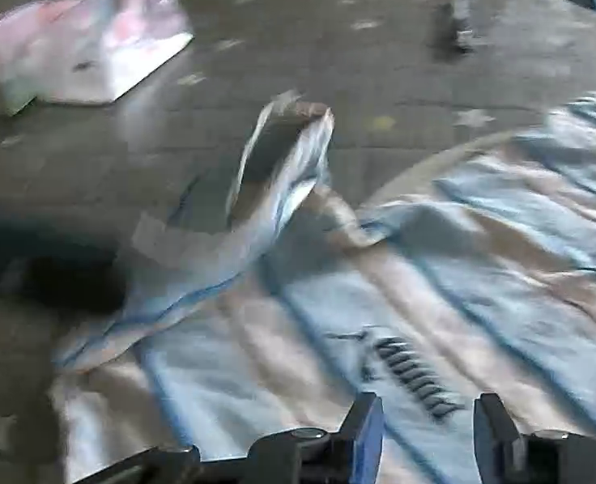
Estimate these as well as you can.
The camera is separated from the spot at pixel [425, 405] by 22 centimeters.
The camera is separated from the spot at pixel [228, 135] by 38 centimeters.
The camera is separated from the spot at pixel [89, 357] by 24 centimeters.
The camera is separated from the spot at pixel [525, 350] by 23 centimeters.
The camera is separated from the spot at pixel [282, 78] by 44 centimeters.
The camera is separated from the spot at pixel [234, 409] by 22 centimeters.
